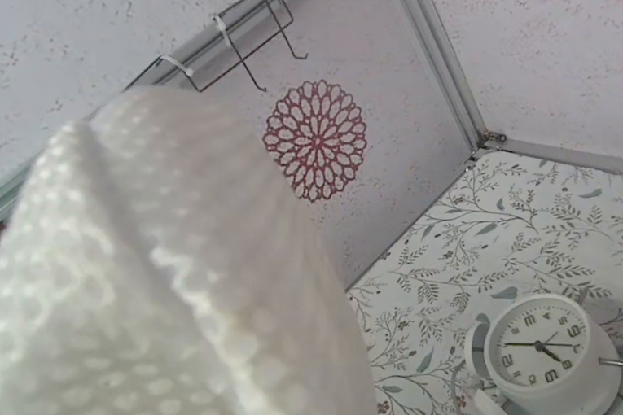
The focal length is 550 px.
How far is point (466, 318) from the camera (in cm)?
63.8
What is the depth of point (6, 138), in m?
0.626
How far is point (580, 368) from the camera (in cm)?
45.9
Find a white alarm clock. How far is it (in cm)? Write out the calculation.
Location: (543, 353)
Edge pixels: (481, 412), (602, 329)
Apparent size = sqrt((602 - 481)^2 + (412 - 329)^2) = 147 px
Physical size: about 12.5 cm
Depth = focal length * physical size / apparent size = 550 * 12.5 / 147 = 46.8 cm
